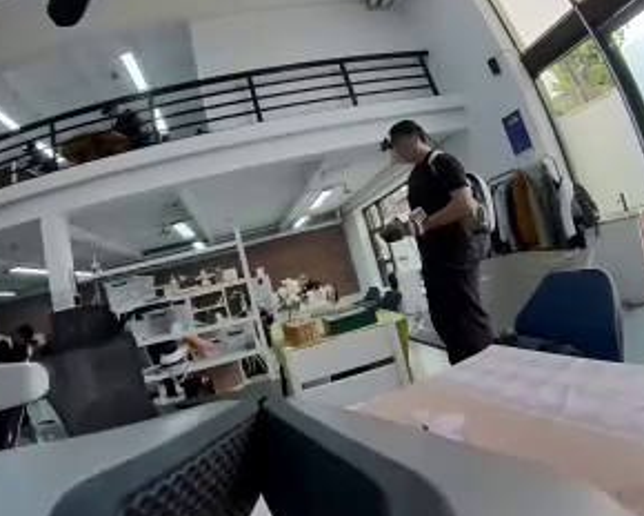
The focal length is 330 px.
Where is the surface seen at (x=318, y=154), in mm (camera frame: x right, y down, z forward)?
(-22, -1214, 3834)

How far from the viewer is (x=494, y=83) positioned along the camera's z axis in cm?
366.4

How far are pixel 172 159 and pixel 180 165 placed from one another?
12.4cm

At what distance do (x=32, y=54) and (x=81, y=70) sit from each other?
1.258m

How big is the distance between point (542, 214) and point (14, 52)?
708.1cm

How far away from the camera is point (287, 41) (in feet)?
13.719

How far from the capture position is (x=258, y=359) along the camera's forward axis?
4.485 m

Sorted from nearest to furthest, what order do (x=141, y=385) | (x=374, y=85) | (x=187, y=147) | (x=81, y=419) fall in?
(x=81, y=419), (x=141, y=385), (x=187, y=147), (x=374, y=85)

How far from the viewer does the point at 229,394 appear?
363.7 centimetres

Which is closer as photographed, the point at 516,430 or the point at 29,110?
the point at 516,430

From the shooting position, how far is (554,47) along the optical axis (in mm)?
2933

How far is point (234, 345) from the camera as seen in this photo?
11.569ft

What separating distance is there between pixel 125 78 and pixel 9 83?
7.094 feet

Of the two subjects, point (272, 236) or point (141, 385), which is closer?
point (141, 385)

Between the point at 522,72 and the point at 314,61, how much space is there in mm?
2606

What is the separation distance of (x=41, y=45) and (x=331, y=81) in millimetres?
4238

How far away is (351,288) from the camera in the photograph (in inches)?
305.68

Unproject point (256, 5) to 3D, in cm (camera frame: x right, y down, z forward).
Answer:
(-84.3, -365.8, 403.5)

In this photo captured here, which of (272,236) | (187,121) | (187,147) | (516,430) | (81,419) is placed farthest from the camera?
(272,236)

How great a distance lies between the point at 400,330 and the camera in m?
1.729

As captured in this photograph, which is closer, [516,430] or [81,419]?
[516,430]

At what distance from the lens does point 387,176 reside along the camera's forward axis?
21.806 ft

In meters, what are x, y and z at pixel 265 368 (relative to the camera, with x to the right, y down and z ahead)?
(-0.738, 1.496, 4.380)
